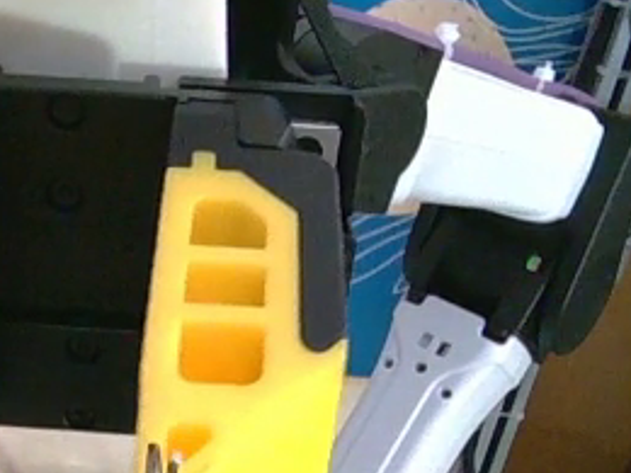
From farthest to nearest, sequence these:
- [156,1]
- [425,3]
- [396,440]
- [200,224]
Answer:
[425,3], [396,440], [156,1], [200,224]

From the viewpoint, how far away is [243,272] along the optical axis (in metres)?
0.131

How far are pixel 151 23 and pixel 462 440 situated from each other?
377mm

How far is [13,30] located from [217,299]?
0.226 ft

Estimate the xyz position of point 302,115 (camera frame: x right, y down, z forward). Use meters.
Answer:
(-0.003, -0.022, 0.178)

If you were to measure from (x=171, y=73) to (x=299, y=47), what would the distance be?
0.098 meters

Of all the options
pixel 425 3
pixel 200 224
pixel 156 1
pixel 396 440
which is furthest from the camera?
pixel 425 3

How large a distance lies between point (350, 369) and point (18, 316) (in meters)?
0.661

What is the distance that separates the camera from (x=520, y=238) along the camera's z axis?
1.611 ft

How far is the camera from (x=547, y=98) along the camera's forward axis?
433 millimetres

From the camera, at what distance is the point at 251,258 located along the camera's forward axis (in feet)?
0.433

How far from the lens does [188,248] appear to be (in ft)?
0.430

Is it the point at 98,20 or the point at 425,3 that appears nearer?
the point at 98,20

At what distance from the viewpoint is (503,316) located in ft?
1.595

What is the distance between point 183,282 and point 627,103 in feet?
2.193

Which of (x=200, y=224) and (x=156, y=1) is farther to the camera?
(x=156, y=1)

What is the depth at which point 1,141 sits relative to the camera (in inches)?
6.10

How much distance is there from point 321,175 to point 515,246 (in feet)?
1.170

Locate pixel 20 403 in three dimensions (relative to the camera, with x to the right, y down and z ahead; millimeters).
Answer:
(-55, 31, 172)

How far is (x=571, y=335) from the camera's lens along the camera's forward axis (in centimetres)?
50.4

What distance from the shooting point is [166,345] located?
117 millimetres

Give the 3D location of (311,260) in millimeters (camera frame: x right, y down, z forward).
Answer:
(-1, 3, 134)

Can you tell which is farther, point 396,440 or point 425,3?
point 425,3
